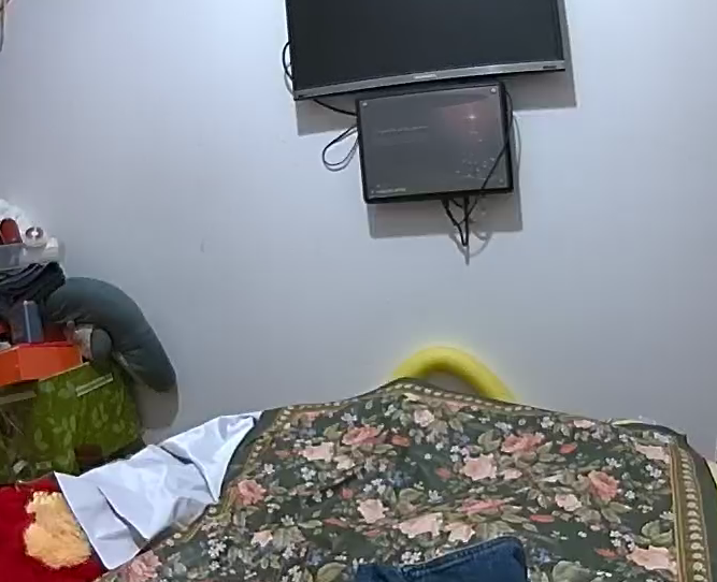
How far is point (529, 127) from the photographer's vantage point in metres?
1.70

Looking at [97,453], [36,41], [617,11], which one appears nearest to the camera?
[617,11]

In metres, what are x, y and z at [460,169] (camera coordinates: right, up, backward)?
(0.260, 0.321, -1.686)

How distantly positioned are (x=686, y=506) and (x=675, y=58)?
4.337 ft

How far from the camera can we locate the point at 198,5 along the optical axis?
1910 mm

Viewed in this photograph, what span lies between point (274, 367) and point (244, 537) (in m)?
1.23

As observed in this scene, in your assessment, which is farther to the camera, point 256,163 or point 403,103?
point 256,163

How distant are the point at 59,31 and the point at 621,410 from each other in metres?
2.23

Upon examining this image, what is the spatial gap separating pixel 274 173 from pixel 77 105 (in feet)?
2.61

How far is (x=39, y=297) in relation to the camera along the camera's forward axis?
1.79 metres

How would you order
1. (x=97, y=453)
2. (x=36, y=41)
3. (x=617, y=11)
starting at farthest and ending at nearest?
(x=36, y=41), (x=97, y=453), (x=617, y=11)

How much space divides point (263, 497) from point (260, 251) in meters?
1.12

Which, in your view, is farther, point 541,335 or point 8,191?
point 8,191

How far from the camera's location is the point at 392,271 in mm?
1853

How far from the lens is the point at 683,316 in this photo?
1.64 metres

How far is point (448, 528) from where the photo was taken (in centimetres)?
67.9

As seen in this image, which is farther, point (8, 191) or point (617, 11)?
point (8, 191)

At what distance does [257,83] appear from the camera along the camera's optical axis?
1.89 meters

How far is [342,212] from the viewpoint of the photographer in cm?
187.2

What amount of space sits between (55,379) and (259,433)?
36.38 inches

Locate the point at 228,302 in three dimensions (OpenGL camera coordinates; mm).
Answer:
(-398, -29, -2001)

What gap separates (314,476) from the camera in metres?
0.96

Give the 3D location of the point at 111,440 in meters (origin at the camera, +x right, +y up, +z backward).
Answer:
(-0.768, -0.439, -1.900)
